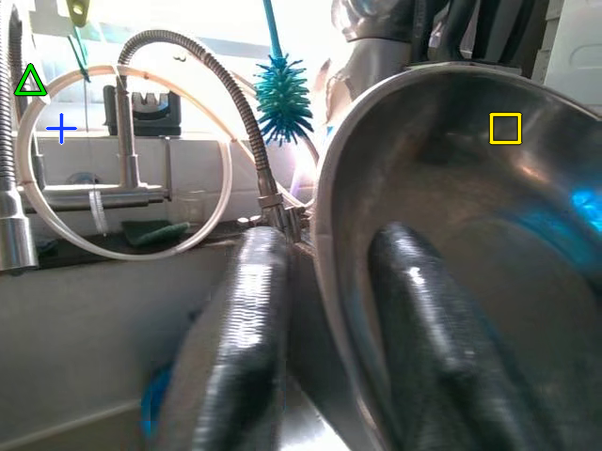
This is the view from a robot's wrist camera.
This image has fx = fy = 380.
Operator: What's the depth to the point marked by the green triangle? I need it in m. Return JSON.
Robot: {"value_m": 0.366}
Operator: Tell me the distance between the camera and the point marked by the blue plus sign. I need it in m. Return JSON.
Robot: {"value_m": 0.438}
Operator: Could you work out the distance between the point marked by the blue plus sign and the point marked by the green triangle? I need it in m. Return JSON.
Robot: {"value_m": 0.080}
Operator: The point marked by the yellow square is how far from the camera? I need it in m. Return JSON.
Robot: {"value_m": 0.170}
